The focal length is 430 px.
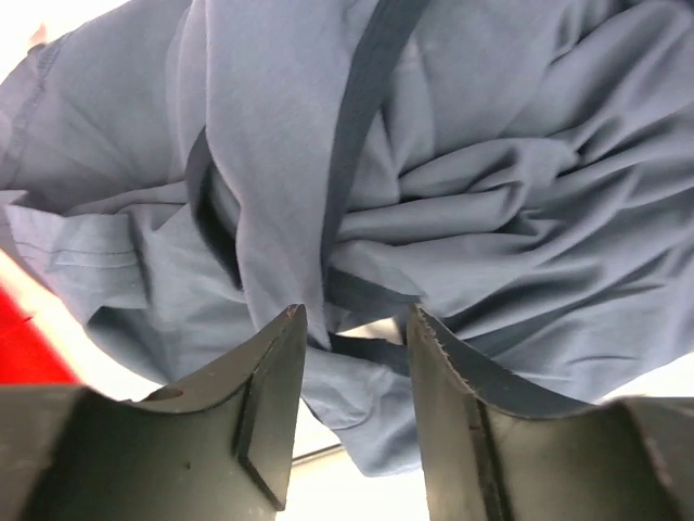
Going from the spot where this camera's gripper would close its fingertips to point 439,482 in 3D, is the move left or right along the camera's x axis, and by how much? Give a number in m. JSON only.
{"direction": "right", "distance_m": 0.019}

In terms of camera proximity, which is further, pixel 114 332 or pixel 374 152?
pixel 114 332

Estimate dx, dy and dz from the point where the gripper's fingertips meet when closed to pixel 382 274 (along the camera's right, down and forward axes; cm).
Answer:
(1.1, -1.4, 2.1)

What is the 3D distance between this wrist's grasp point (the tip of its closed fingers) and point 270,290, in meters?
0.032

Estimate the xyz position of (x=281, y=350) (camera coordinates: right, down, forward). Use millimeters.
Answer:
(-18, 23, 109)

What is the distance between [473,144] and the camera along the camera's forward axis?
0.513 feet

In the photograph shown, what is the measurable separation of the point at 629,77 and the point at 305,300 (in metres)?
0.141

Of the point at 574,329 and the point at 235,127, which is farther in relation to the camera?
the point at 574,329

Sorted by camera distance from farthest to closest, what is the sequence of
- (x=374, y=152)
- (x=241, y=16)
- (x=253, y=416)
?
(x=374, y=152), (x=241, y=16), (x=253, y=416)

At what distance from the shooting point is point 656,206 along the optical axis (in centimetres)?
17.4

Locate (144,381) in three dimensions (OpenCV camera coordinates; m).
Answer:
(-0.124, 0.072, 0.251)

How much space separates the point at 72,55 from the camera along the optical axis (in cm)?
20.1

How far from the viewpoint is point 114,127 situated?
210 mm

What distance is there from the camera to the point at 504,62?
151 millimetres

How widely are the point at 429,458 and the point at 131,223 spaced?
0.528 feet

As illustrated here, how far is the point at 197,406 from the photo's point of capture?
0.206 ft

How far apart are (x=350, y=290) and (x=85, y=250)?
11.3 centimetres

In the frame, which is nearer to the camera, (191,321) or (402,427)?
(402,427)

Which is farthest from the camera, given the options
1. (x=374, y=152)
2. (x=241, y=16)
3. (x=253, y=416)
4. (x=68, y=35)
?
(x=68, y=35)

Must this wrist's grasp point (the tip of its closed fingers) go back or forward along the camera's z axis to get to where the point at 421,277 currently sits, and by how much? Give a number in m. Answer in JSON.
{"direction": "forward", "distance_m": 0.019}

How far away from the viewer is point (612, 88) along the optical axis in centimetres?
15.4

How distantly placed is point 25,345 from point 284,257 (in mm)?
194

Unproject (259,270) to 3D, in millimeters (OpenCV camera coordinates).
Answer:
(-33, 3, 153)

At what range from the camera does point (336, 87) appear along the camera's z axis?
139mm

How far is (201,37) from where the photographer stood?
6.59 inches

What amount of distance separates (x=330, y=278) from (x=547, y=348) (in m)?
0.128

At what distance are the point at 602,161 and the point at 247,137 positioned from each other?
135 millimetres
